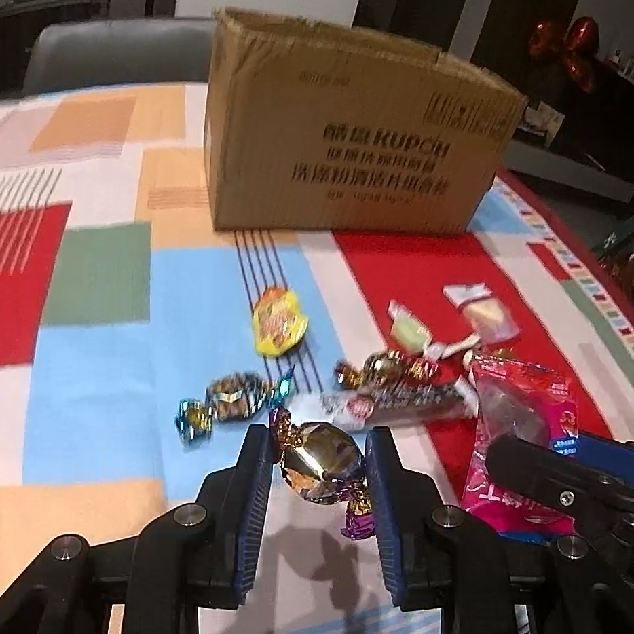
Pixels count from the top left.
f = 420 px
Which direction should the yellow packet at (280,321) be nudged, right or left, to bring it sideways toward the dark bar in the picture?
Right.
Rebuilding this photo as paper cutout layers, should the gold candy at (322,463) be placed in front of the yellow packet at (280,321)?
Yes.
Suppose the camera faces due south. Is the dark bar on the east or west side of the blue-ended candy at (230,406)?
West.
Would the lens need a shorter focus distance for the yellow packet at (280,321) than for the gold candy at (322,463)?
No.
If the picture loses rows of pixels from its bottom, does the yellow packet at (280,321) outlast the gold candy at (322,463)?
Yes.
